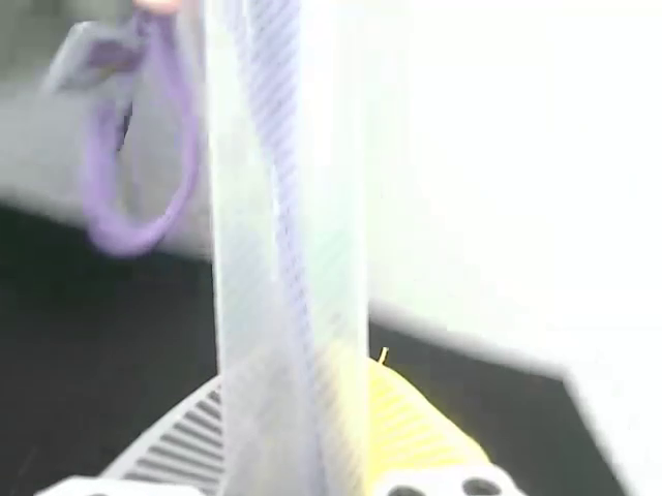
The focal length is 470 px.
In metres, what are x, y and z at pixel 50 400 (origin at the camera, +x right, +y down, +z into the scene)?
(-0.188, 0.111, 0.330)

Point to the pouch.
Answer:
(290, 207)

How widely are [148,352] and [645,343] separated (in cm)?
63.0

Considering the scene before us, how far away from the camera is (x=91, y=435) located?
0.33m

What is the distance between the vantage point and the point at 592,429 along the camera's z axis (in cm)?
67.2

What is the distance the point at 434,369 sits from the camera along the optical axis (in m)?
0.59

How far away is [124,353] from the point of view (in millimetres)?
385

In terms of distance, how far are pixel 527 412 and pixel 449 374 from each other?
12.8cm

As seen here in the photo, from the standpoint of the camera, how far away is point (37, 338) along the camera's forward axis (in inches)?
14.06

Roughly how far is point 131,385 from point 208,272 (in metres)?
0.16

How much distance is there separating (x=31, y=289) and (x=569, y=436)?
661 millimetres

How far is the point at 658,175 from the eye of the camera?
64.4 centimetres

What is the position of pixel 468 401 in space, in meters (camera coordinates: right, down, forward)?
(0.180, 0.194, 0.574)

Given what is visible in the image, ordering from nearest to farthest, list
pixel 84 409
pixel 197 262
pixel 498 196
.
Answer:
pixel 84 409
pixel 197 262
pixel 498 196

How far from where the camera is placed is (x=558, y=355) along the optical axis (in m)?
0.72

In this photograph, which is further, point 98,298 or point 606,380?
point 606,380

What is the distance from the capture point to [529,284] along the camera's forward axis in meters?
0.75

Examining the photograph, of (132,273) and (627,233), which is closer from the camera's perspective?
(132,273)
